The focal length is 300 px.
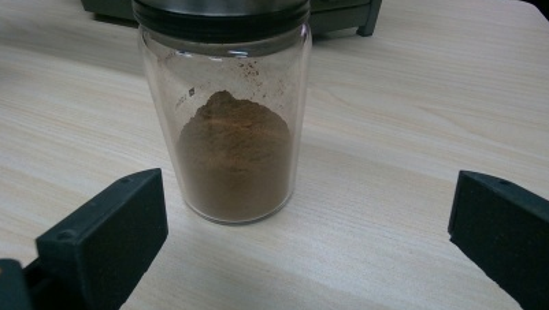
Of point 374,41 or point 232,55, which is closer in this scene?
point 232,55

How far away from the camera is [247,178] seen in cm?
16.1

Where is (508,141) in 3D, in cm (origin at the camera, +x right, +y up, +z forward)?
(20.4, 1.2, 25.5)

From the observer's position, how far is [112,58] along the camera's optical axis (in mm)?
348

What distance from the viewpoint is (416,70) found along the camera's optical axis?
0.34m

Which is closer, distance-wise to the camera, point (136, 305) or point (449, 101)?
point (136, 305)

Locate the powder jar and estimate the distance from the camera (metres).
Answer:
(225, 118), 0.134 metres

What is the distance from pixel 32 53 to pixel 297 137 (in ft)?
1.18

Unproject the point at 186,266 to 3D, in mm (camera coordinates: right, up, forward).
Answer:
(-49, -63, 166)

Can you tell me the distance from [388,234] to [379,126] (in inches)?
4.45

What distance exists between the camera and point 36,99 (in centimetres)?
27.8

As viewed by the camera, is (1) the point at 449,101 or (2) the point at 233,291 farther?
(1) the point at 449,101

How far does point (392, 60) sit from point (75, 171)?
34.7 cm

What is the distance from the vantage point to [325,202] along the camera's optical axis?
0.20 meters

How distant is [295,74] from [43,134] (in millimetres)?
224

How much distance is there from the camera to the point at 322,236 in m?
0.18

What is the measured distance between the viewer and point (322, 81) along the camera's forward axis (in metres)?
0.32

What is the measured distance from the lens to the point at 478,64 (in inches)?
14.19
